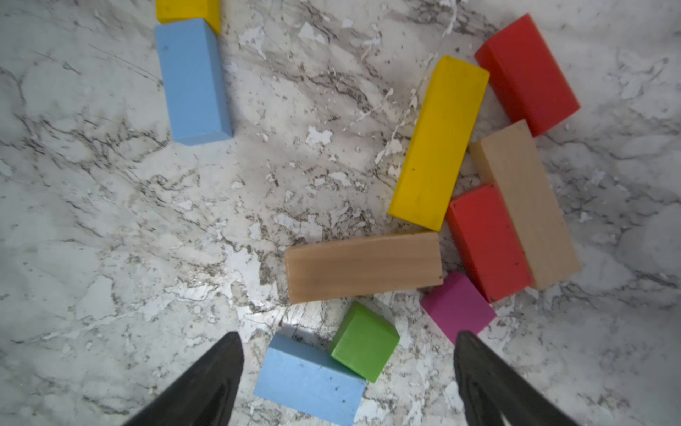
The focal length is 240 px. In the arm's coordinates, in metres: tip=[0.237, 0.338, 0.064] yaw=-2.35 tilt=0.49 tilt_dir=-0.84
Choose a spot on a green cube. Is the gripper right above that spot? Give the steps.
Green cube: pixel (364, 341)
Where the gripper would land: (340, 298)
Offset right in the picture ~ 0.014 m
Offset up in the picture ~ -0.018 m
Picture right, in the arm's axes = (cos(yaw), sin(yaw)) = (cos(-2.35), sin(-2.35)) = (-0.703, -0.711)
Picture up, in the arm's axes = (-sin(yaw), cos(yaw)) = (0.711, -0.703)
Move = offset right * picture right + offset up * picture up = 0.014 * (-0.703, -0.711) + (-0.018) * (0.711, -0.703) = (-0.023, 0.003) m
Target = tip + move = (0.237, 0.338) + (-0.023, 0.003) = (0.214, 0.341) m
Length of the move = sqrt((-0.023)**2 + 0.003**2) = 0.023 m
Lined up (within 0.02 m)? 0.023 >= 0.02, so no
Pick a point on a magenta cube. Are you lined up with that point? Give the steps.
Magenta cube: pixel (457, 306)
Where the gripper would land: (340, 298)
Offset right in the picture ~ 0.067 m
Offset up in the picture ~ 0.000 m
Picture right, in the arm's axes = (cos(yaw), sin(yaw)) = (cos(-2.35), sin(-2.35)) = (-0.703, -0.711)
Picture up, in the arm's axes = (-sin(yaw), cos(yaw)) = (0.711, -0.703)
Move = offset right * picture right + offset up * picture up = 0.067 * (-0.703, -0.711) + 0.000 * (0.711, -0.703) = (-0.047, -0.048) m
Target = tip + move = (0.237, 0.338) + (-0.047, -0.048) = (0.190, 0.290) m
Length of the move = sqrt((-0.047)**2 + (-0.048)**2) = 0.067 m
Lined up (within 0.02 m)? 0.067 >= 0.02, so no
